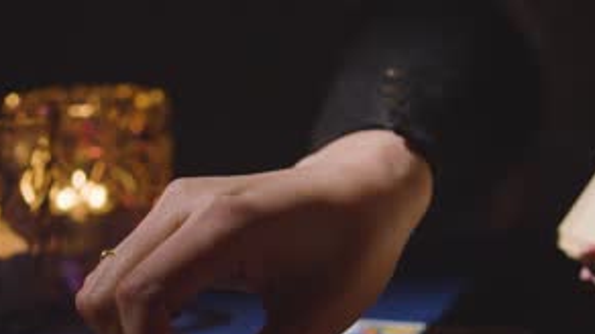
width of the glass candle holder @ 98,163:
79 mm
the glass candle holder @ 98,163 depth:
944 mm
